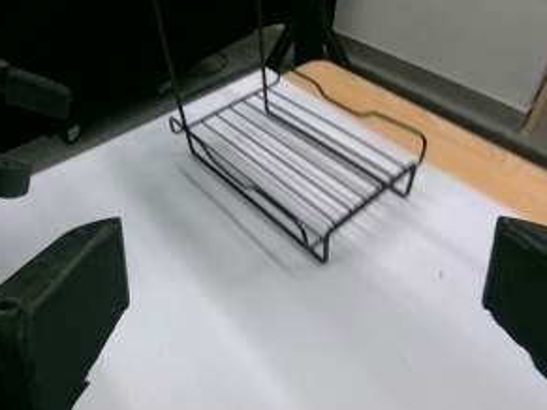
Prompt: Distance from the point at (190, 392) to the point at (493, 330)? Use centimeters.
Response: 21.2 centimeters

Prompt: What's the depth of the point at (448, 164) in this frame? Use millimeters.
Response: 427 millimeters

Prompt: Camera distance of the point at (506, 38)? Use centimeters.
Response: 126.1 centimeters

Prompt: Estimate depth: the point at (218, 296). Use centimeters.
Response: 31.7 centimeters

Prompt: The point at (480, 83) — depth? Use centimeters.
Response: 140.1 centimeters

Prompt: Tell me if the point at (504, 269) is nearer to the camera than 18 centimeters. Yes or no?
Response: Yes

